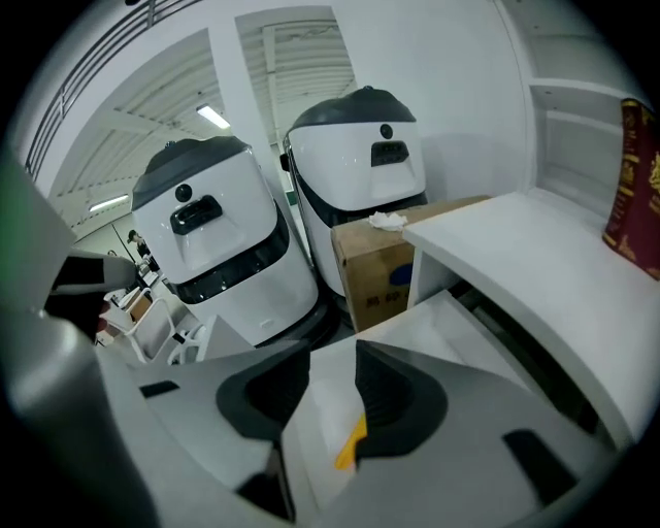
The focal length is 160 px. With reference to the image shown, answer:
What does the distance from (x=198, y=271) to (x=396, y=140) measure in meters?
0.821

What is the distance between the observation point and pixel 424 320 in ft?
0.719

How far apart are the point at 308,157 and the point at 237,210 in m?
0.309

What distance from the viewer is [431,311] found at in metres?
0.213

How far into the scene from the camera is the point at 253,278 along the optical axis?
1.766ft

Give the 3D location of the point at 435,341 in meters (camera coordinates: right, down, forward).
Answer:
(0.179, 0.140, 0.227)

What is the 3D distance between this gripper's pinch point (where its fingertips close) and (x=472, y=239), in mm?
165

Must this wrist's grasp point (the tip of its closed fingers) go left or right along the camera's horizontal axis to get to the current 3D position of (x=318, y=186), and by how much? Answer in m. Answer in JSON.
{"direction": "left", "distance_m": 0.050}

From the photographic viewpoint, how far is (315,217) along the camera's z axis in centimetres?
62.9

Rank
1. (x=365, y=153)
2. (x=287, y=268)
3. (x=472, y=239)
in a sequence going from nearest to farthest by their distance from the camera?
1. (x=472, y=239)
2. (x=365, y=153)
3. (x=287, y=268)

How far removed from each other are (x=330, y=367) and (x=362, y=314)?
0.763ft

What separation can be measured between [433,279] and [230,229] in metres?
0.561

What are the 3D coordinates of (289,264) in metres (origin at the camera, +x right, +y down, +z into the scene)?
(-0.183, 0.009, 0.627)

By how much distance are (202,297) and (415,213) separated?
2.434 feet

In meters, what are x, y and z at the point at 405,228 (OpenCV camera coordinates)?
(0.083, -0.039, 0.168)

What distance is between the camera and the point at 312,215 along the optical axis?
642mm

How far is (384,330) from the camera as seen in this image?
0.198 m

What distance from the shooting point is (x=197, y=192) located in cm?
35.0

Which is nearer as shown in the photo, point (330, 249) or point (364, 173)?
point (364, 173)

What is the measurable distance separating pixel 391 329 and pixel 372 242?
0.585 feet

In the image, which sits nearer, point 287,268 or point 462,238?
point 462,238

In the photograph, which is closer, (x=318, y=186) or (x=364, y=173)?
(x=364, y=173)

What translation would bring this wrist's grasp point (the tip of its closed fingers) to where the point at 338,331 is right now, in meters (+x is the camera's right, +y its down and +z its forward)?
(0.039, 0.373, 0.804)

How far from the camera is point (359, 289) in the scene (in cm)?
35.8

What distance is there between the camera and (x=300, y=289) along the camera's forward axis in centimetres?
70.6

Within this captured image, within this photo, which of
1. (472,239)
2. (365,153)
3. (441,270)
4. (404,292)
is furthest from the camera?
(365,153)

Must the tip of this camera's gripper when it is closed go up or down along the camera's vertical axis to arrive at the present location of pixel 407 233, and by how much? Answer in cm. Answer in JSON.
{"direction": "up", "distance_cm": 8.6}
